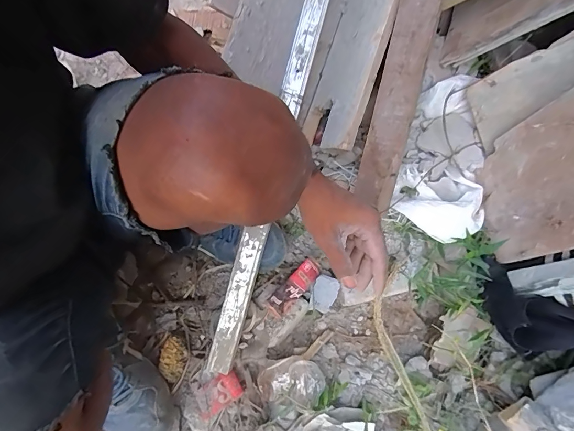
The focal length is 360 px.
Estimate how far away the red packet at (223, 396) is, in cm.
55.2
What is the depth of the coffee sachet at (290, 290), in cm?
57.7
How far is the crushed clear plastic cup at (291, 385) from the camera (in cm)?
53.6
